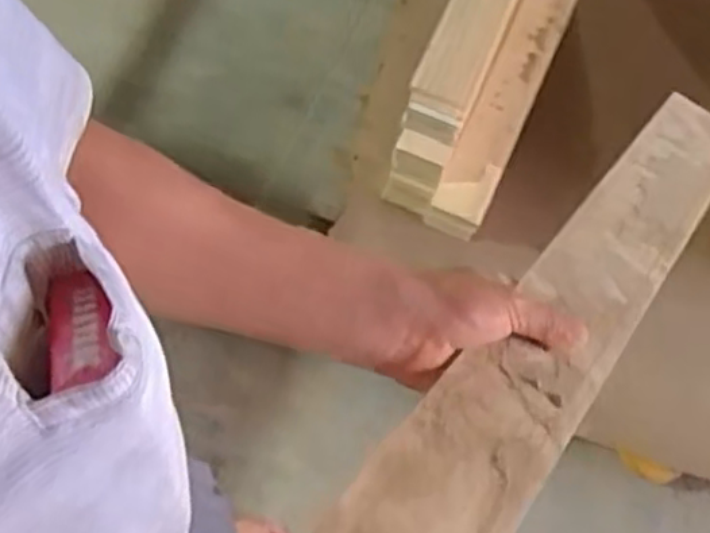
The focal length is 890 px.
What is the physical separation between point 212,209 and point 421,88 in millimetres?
794

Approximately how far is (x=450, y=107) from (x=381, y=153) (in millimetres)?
288

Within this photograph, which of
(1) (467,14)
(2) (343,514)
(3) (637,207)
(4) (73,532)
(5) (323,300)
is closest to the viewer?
(4) (73,532)

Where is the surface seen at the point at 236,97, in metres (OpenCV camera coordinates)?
(-0.220, -0.315, 1.684)

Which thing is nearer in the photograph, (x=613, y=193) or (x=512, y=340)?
(x=512, y=340)

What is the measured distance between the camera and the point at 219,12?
1639mm

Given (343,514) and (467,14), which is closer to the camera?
(343,514)

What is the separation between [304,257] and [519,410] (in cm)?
16.4

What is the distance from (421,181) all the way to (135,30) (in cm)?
68.8

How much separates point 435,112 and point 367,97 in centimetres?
41.7

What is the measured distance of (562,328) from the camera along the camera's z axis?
0.589 meters

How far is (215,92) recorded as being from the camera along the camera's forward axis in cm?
169.7

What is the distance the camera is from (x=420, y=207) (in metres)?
1.542

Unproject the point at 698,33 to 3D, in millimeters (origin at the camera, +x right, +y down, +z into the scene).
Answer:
(679, -460, 1756)

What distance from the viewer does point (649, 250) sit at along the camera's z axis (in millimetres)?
694

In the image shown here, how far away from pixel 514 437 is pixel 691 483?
112.0 cm

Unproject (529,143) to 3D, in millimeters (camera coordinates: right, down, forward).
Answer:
(310, -216, 1572)

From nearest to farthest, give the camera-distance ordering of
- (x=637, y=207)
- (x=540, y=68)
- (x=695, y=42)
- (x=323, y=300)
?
(x=323, y=300), (x=637, y=207), (x=540, y=68), (x=695, y=42)

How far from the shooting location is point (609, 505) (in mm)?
1535

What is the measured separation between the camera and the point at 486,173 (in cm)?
142.2

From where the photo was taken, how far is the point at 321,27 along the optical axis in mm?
1861

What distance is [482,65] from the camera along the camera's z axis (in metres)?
1.280
